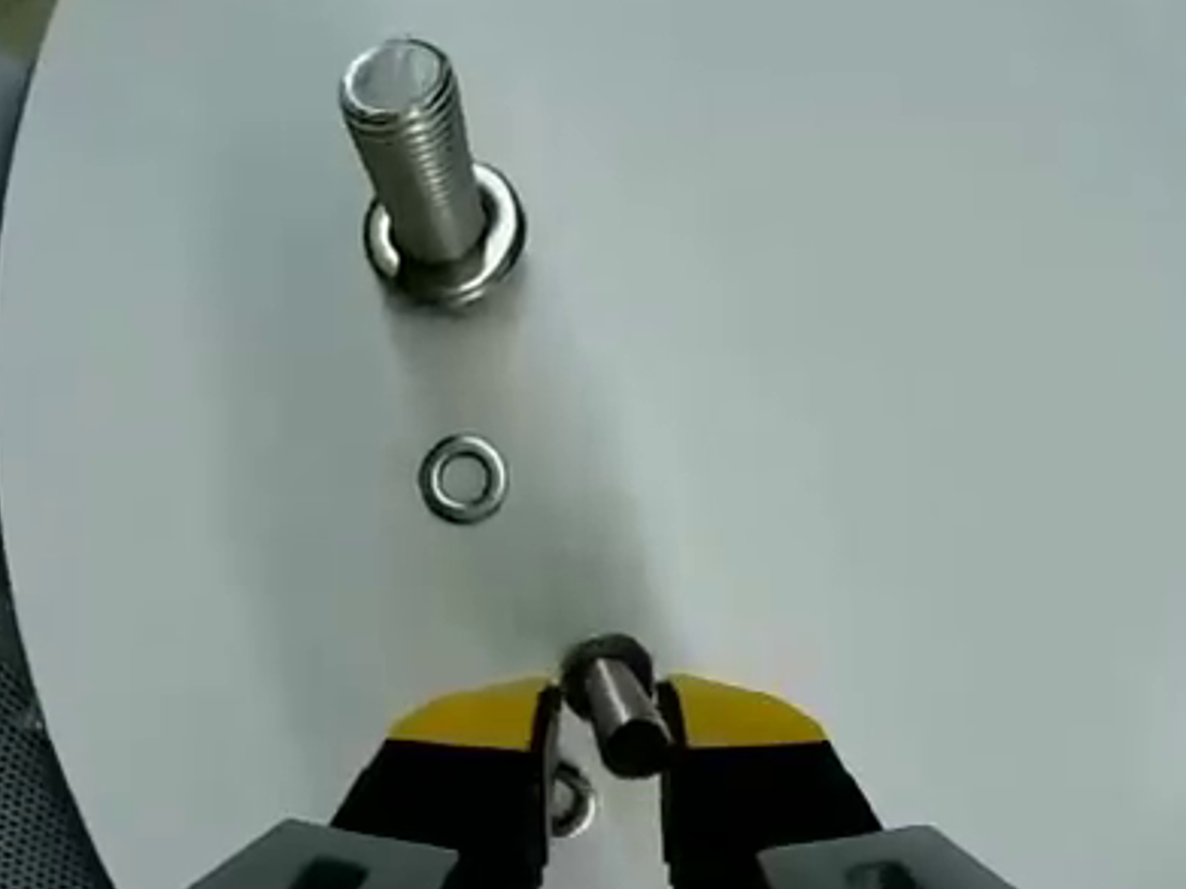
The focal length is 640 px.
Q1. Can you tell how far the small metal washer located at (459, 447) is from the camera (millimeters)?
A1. 146

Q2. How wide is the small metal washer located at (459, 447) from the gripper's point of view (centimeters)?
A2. 2.0

